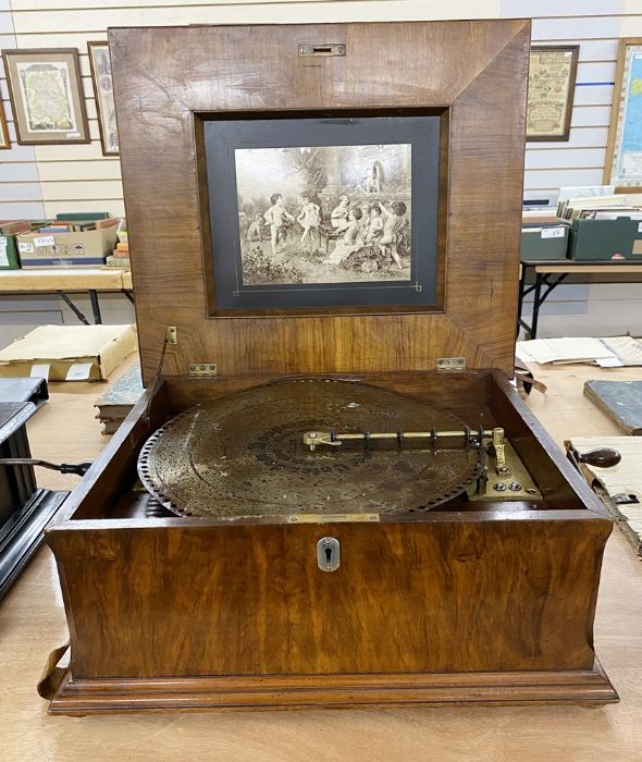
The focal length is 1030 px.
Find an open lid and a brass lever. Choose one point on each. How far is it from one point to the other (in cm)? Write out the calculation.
Open lid: pixel (295, 180), depth: about 135.7 cm
Brass lever: pixel (402, 435), depth: about 118.4 cm
Difference across the image: about 35.3 cm
Depth difference = 135.7 - 118.4 = 17.3 cm
Total distance = sqrt(difference across the image^2 + depth difference^2) = sqrt(35.3^2 + 17.3^2) = 39.3 cm
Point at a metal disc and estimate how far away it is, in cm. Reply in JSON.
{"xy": [298, 477], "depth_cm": 112.7}
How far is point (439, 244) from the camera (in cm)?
136.7
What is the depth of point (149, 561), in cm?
100.4
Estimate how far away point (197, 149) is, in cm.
132.7
